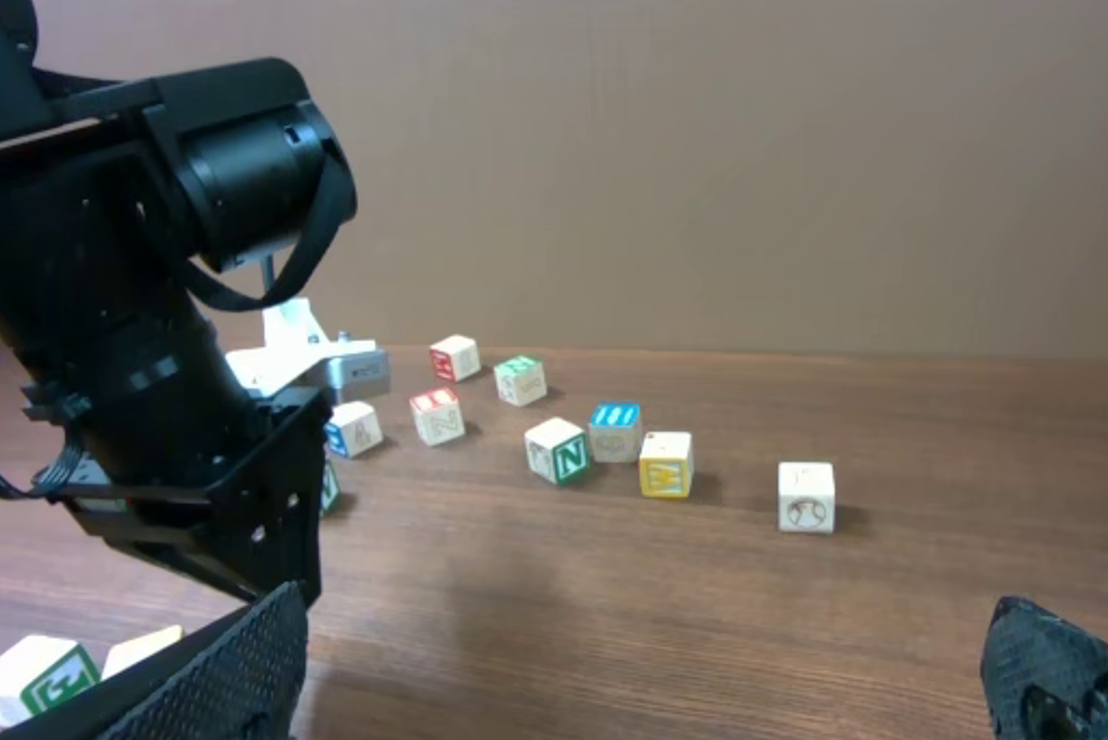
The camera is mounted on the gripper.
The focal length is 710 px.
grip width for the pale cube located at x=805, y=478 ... 0.030 m
